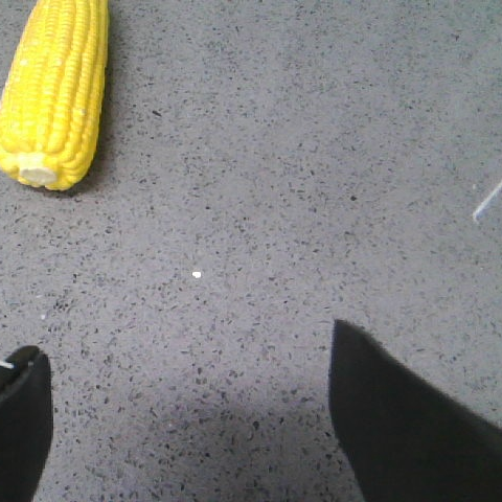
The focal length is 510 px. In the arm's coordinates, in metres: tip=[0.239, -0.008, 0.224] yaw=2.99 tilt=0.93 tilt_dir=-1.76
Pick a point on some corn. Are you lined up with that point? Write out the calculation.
Corn: pixel (46, 120)
Where the gripper would land if lowered vertically: (186, 467)
Error right in the picture ≈ -0.065 m
Error up in the picture ≈ 0.145 m
Picture right, in the arm's axes = (cos(yaw), sin(yaw)) = (cos(2.99), sin(2.99)) = (-0.989, 0.151)
Picture up, in the arm's axes = (-sin(yaw), cos(yaw)) = (-0.151, -0.989)
Move = error right × picture right + error up × picture up = -0.065 × (-0.989, 0.151) + 0.145 × (-0.151, -0.989) = (0.042, -0.153) m
Goal = tip + move = (0.239, -0.008) + (0.042, -0.153) = (0.281, -0.161) m
Length of the move = √(0.042² + (-0.153)²) = 0.159 m
Lined up (within 0.02 m)? 0.159 ≥ 0.02, so no
